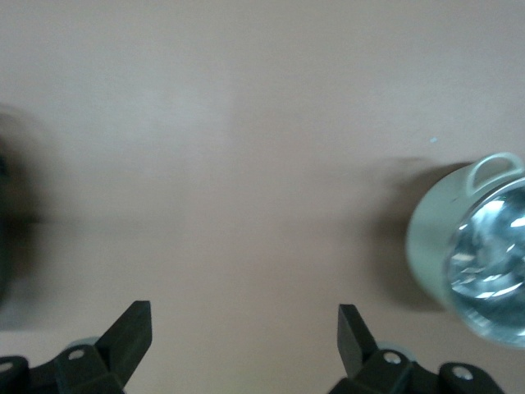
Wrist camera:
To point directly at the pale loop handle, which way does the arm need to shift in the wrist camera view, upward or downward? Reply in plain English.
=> Move up in the image.
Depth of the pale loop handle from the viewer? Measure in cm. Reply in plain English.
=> Maybe 42.2 centimeters.
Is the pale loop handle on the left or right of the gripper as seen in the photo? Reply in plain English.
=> The answer is right.
